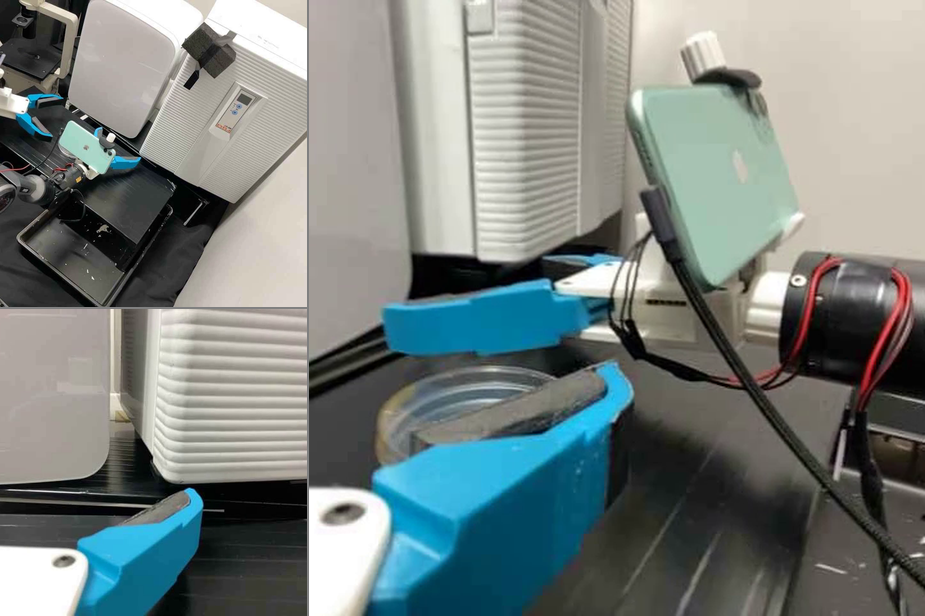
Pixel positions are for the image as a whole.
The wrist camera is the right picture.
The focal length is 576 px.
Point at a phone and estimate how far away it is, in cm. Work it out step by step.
Position in the image: (716, 178)
Edge pixels: (680, 87), (756, 254)
Size in pixels = sqrt((756 - 680)**2 + (254 - 87)**2) = 183 px
True size ~ 7.4 cm
Distance from the camera = focal length * true size / size in pixels = 576 * 7.4 / 183 = 23.3 cm
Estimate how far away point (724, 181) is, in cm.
23.0
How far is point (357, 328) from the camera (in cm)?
38.9
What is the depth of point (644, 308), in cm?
29.1
